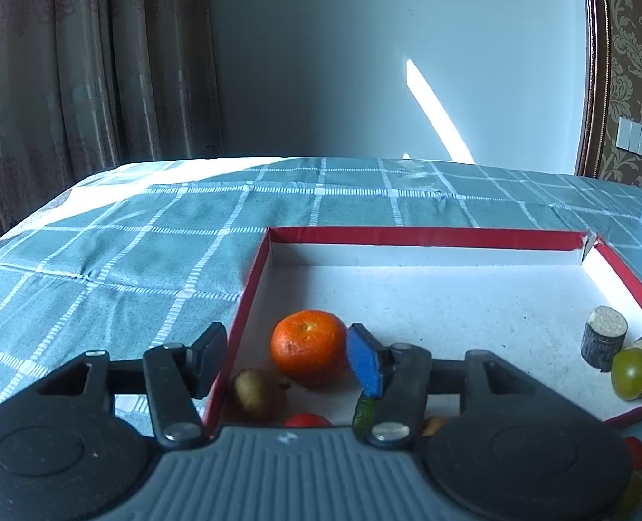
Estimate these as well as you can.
camera to the orange mandarin @ (x=309, y=347) distance pls
Roughly 17.7 centimeters
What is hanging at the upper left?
A patterned curtain
Determine whether the brown kiwi @ (x=256, y=393) is positioned at a distance of less than 22 centimeters from the camera. Answer yes or no.
Yes
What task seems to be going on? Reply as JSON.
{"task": "picking up or placing produce in a shallow box"}
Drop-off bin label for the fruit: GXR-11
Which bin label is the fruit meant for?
The fruit is meant for the bin labelled GXR-11.
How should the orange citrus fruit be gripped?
Close the jaws gently around its sides so the skin isn't crushed.
